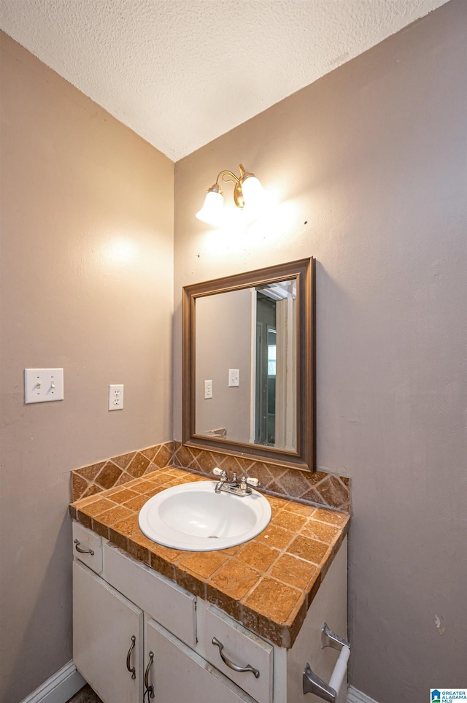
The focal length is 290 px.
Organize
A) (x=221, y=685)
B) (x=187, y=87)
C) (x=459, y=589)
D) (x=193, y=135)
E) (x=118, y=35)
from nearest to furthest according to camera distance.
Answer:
(x=221, y=685) < (x=459, y=589) < (x=118, y=35) < (x=187, y=87) < (x=193, y=135)

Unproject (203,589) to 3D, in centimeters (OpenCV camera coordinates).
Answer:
(-7, 58, 72)

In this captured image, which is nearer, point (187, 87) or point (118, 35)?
point (118, 35)

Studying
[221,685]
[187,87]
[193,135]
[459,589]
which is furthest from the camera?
[193,135]

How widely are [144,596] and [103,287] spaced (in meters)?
1.12

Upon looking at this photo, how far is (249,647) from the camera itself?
2.15 feet

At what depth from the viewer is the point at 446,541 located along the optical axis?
0.89m

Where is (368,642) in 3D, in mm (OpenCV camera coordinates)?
(463, 996, 1006)

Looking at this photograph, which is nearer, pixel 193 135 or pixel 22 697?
pixel 22 697

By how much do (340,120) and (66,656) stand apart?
228 centimetres

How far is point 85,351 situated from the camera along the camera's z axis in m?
1.20

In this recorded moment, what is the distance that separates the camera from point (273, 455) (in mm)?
1201

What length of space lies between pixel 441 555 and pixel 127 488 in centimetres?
116

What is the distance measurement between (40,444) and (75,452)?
0.46 ft

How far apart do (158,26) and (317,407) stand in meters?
1.44

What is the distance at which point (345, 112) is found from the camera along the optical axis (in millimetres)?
1096

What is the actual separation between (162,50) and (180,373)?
4.29ft

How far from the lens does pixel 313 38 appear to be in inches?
40.6

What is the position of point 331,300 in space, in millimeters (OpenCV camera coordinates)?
(368, -191, 1103)

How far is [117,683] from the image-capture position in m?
0.96

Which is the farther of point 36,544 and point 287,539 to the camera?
point 36,544

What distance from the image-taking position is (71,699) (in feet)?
3.66

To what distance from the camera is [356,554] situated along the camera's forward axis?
1.03 meters
